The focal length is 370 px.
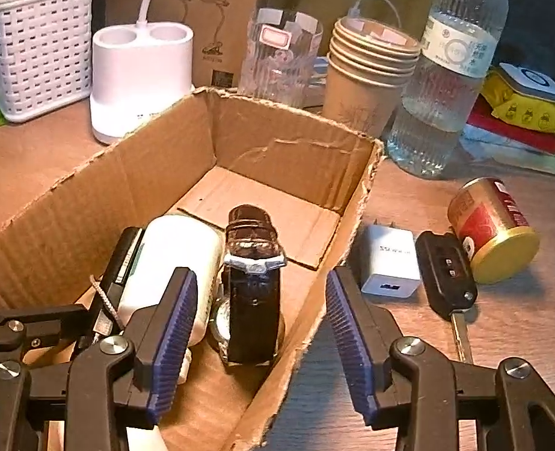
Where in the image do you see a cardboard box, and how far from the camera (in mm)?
(285, 146), 246 mm

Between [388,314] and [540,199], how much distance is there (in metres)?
0.354

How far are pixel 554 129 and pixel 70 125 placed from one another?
542 millimetres

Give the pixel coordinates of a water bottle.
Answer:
(453, 56)

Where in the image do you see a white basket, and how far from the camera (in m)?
(38, 50), 0.238 m

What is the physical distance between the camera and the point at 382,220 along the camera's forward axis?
0.906 feet

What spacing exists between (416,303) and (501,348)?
72 mm

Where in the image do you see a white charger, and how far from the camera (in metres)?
(387, 263), 0.220 metres

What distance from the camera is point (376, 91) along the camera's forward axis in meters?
0.264

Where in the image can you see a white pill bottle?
[171, 266]

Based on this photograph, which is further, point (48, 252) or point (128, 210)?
point (128, 210)

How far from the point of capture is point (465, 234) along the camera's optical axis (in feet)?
0.793

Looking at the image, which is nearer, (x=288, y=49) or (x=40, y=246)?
(x=40, y=246)

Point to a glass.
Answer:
(282, 56)

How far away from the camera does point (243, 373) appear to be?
0.578 feet

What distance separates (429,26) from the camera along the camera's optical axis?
9.61 inches

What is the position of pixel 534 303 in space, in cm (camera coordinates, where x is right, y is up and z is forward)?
(20.2, -6.8, 23.8)

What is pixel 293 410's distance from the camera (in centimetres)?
17.0

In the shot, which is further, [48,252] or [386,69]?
[386,69]

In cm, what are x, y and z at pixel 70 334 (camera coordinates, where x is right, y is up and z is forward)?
(-9.9, -5.6, 15.5)

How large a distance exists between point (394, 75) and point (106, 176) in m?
0.212

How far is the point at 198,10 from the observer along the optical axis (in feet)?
0.966

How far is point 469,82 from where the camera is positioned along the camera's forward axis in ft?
0.815
